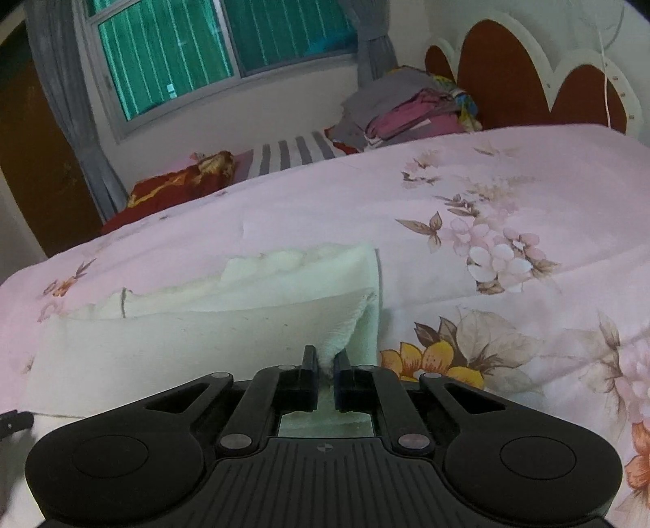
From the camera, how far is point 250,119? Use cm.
155.3
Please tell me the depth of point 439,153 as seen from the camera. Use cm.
39.1
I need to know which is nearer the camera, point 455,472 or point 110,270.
point 455,472
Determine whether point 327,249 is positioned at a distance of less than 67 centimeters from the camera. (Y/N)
Y
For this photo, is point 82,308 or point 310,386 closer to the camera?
point 310,386
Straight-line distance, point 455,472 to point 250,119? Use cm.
186.3
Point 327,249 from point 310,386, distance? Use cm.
18.9
